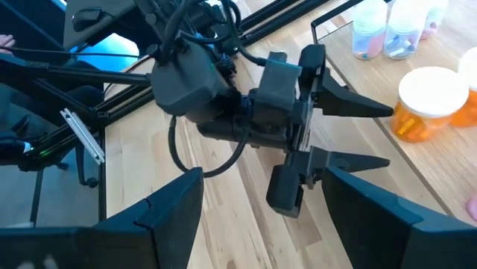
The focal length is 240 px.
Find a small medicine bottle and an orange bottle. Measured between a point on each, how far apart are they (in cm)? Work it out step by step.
Small medicine bottle: at (433, 86), depth: about 19.3 cm
Orange bottle: at (464, 119), depth: about 22.5 cm
Offset in the image plane: about 6.1 cm
Depth offset = 22.5 - 19.3 = 3.2 cm
Straight-line distance = sqrt(offset in the image plane^2 + depth offset^2) = sqrt(6.1^2 + 3.2^2) = 6.9 cm
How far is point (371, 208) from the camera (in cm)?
7.2
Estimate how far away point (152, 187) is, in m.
0.509
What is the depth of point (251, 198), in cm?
42.3
